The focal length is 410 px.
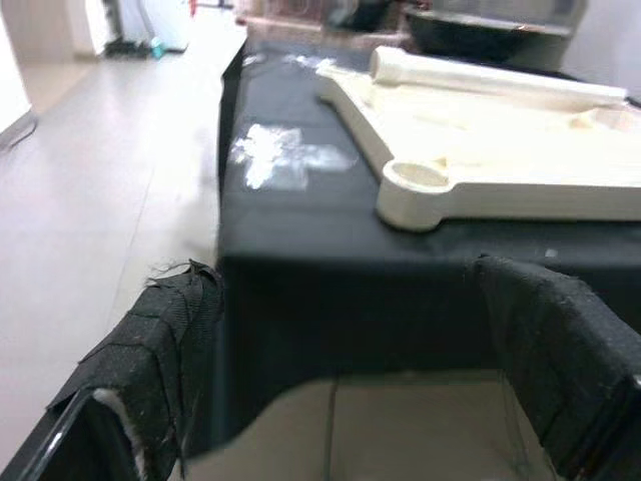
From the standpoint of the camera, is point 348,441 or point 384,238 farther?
point 348,441

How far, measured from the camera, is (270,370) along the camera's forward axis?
0.291 m

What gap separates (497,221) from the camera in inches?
13.96

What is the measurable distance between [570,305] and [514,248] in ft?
0.920

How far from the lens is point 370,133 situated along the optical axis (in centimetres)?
43.5

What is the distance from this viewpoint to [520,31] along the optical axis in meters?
0.976

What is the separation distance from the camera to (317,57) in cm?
83.4

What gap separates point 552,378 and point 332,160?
373 millimetres

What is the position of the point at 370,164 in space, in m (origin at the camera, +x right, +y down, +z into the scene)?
(0.050, -0.080, 0.430)

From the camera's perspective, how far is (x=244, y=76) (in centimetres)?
67.3

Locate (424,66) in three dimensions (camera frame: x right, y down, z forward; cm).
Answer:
(14.6, -25.1, 58.3)

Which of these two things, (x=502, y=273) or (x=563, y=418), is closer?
(x=563, y=418)

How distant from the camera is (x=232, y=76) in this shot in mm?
939

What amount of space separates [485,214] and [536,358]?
11.44 inches

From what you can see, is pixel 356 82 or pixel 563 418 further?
pixel 356 82

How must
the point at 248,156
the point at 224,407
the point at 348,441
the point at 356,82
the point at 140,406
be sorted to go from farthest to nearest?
the point at 348,441, the point at 356,82, the point at 248,156, the point at 224,407, the point at 140,406

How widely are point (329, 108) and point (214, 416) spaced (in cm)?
43.8

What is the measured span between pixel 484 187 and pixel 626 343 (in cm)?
28.9

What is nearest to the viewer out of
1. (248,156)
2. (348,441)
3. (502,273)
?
(502,273)

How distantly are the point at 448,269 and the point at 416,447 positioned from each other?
26.16 inches

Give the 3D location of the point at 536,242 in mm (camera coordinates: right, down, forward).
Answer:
(179, 2, 339)

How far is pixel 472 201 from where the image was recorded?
0.337 m

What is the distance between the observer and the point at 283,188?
366 mm
